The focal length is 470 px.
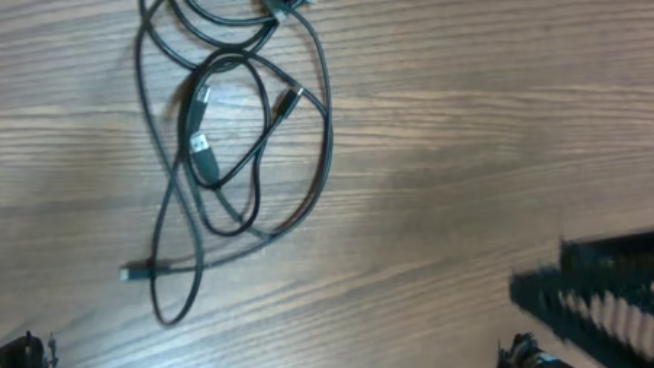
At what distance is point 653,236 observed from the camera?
291 millimetres

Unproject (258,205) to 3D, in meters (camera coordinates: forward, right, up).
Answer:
(0.402, -0.059, -0.018)

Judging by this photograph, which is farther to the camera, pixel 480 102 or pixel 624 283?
pixel 480 102

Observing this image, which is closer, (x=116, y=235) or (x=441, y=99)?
(x=116, y=235)

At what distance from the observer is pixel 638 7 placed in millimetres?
544

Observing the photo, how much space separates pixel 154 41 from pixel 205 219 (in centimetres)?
14.9

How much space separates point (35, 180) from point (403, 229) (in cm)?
32.4

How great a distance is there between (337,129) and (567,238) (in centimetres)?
29.9

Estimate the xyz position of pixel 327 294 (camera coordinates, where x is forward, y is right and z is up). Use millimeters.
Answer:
(440, -1, -104)

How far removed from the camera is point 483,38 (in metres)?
0.476

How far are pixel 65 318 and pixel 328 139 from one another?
10.43 inches

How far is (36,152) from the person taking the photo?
34.0 centimetres

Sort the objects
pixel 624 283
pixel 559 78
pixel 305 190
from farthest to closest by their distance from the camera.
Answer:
pixel 559 78 → pixel 305 190 → pixel 624 283

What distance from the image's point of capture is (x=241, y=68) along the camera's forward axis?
0.392 m

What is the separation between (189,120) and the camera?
1.171 ft

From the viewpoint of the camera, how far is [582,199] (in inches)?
21.31

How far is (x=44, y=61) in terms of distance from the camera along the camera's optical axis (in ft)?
1.104

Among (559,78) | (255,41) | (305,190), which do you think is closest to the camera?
(255,41)

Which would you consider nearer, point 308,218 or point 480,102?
point 308,218

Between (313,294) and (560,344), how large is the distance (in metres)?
0.309

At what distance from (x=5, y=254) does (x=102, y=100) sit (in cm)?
14.0

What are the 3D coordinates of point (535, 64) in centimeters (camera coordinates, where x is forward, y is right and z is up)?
(50.1, 21.0, 12.1)

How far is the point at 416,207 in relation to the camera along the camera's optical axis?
46.7cm
